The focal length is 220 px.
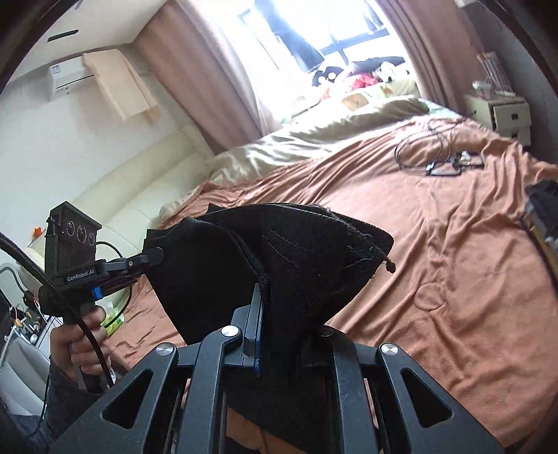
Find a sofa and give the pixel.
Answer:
[139, 174]

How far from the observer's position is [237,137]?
1626 mm

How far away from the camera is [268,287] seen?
93 mm

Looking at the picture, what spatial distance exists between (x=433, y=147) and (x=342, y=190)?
319 mm

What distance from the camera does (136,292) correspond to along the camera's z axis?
2.683 ft

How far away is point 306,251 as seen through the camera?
0.275ft

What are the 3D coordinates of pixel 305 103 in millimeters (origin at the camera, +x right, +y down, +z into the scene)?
(235, -1115, 1575)

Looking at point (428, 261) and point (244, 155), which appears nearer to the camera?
point (428, 261)

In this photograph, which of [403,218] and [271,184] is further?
[271,184]

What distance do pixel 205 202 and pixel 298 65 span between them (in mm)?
1452

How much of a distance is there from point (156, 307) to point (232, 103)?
1498mm

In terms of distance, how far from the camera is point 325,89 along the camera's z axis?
4.967 feet

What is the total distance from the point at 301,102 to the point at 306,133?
2.691 ft

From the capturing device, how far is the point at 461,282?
0.210 m

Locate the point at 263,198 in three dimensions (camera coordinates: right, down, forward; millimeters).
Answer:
(-49, -158, 832)

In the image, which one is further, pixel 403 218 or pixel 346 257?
pixel 403 218

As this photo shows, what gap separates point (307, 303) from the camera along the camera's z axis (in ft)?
0.268

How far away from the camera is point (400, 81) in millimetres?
1134
